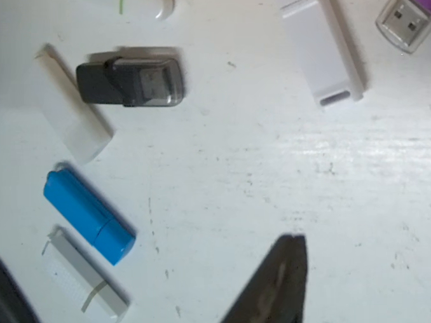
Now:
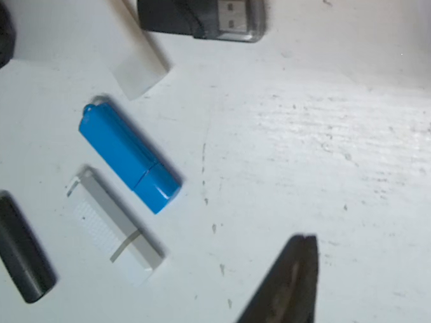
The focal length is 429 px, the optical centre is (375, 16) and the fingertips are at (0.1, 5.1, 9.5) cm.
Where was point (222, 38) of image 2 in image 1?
[147, 104]
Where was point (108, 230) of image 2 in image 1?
[77, 283]
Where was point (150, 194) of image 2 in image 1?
[107, 247]
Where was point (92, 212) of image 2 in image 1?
[62, 267]
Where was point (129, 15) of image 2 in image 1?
[74, 91]
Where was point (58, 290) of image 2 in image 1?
out of view
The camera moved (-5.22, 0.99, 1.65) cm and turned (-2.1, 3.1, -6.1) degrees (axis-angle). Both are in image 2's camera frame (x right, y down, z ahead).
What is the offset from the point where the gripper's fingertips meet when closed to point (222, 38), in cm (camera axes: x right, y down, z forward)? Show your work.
Match in image 1: (147, 104)
Lens distortion: small
Corrected for the turn = (147, 104) rotated by (2.1, -3.1, 6.1) degrees = (110, 64)
Parallax in x = 110 − 222 = -112 px
Pixels from centre = 110 − 375 = -265 px
Depth = (focal length × move right − pixels from centre × move ahead) ÷ parallax = (429 × (-5.22) − (-265) × 1.65) ÷ (-112) = (-2239.38 − (-437.25)) ÷ (-112) = -1802.13 ÷ (-112) = 16.1 cm
Right of the camera = (x − centre x) × depth ÷ focal length = (222 − 375) × 16.1 ÷ 429 = -5.7 cm
Down from the camera = (y − centre y) × depth ÷ focal length = (38 − 16) × 16.1 ÷ 429 = 0.8 cm
From the fingertips = (right, down, depth) − fingertips = (-5.7, 0.8, 16.1) − (0.1, 5.1, 9.5) = (-5.8, -4.3, 6.6) cm
Would the fingertips close on that exact spot? no
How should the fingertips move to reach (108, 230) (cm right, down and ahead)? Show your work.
Match in image 1: (77, 283)
Lens distortion: small
Corrected for the turn = (77, 283) rotated by (2.1, -3.1, 6.1) degrees = (21, 237)
Parallax in x = 21 − 108 = -87 px
Pixels from centre = 21 − 375 = -354 px
Depth = (focal length × move right − pixels from centre × move ahead) ÷ parallax = (429 × (-5.22) − (-354) × 1.65) ÷ (-87) = (-2239.38 − (-584.1)) ÷ (-87) = -1655.28 ÷ (-87) = 19.0 cm
Right of the camera ≈ -11.8 cm
Down from the camera ≈ 8.9 cm
From the fingertips = (right, down, depth) − fingertips = (-11.8, 8.9, 19.0) − (0.1, 5.1, 9.5) = (-11.9, 3.8, 9.5) cm
Would the fingertips close on that exact spot? no
